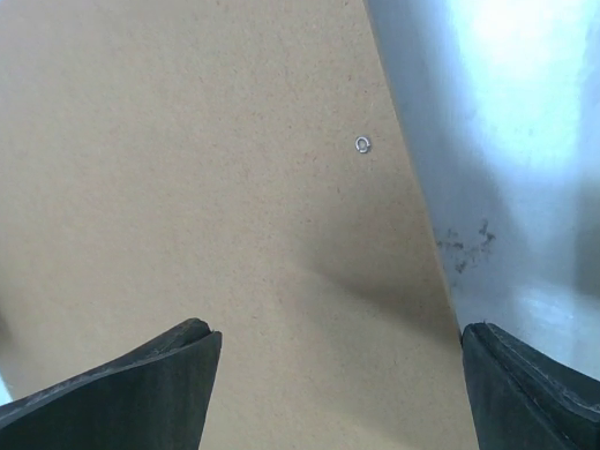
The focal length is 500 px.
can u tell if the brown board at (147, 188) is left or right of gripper left
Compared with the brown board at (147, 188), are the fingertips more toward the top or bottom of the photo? bottom
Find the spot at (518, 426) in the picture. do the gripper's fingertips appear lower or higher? higher
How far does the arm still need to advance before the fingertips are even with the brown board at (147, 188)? roughly 8.9cm
